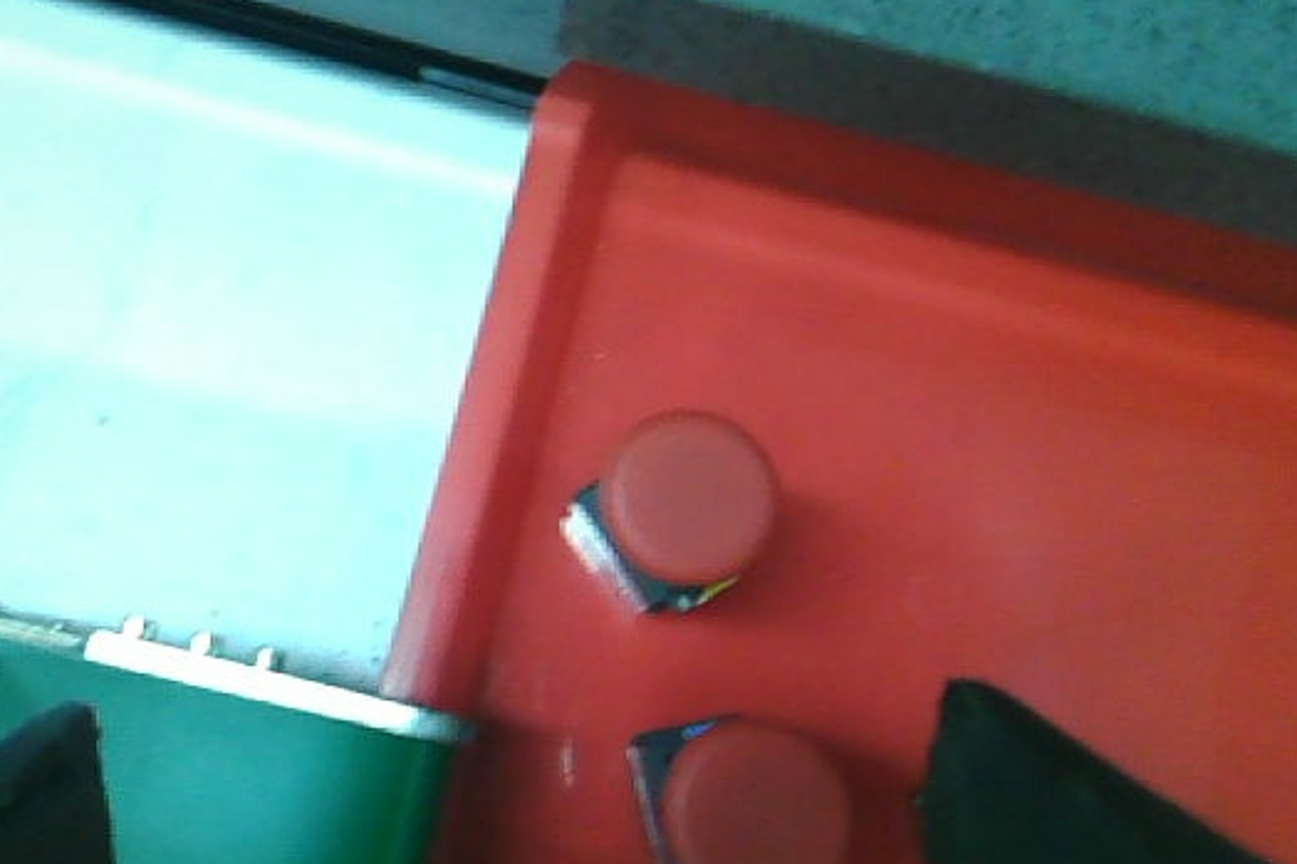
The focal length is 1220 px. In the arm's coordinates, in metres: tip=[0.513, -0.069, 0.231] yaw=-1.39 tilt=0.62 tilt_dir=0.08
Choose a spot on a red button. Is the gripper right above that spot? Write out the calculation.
Red button: pixel (686, 483)
Going straight down, the gripper lands at: (483, 786)
Offset right in the image ≈ 0.040 m
Offset up in the image ≈ 0.060 m
Image right, in the arm's axes = (cos(yaw), sin(yaw)) = (cos(-1.39), sin(-1.39)) = (0.180, -0.984)
Image up, in the arm's axes = (-sin(yaw), cos(yaw)) = (0.984, 0.180)
Move = offset right * image right + offset up * image up = 0.040 * (0.180, -0.984) + 0.060 * (0.984, 0.180) = (0.066, -0.029) m
Goal = tip + move = (0.513, -0.069) + (0.066, -0.029) = (0.579, -0.098) m
Length of the move = sqrt(0.066^2 + (-0.029)^2) = 0.072 m
Lined up (within 0.02 m)? 0.072 >= 0.02, so no
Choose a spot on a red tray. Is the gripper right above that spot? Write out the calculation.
Red tray: pixel (1040, 446)
Going straight down, the gripper lands at: (483, 786)
Offset right in the image ≈ 0.153 m
Offset up in the image ≈ 0.088 m
Image right, in the arm's axes = (cos(yaw), sin(yaw)) = (cos(-1.39), sin(-1.39)) = (0.180, -0.984)
Image up, in the arm's axes = (-sin(yaw), cos(yaw)) = (0.984, 0.180)
Move = offset right * image right + offset up * image up = 0.153 * (0.180, -0.984) + 0.088 * (0.984, 0.180) = (0.114, -0.135) m
Goal = tip + move = (0.513, -0.069) + (0.114, -0.135) = (0.627, -0.204) m
Length of the move = sqrt(0.114^2 + (-0.135)^2) = 0.177 m
Lined up (within 0.02 m)? 0.177 >= 0.02, so no
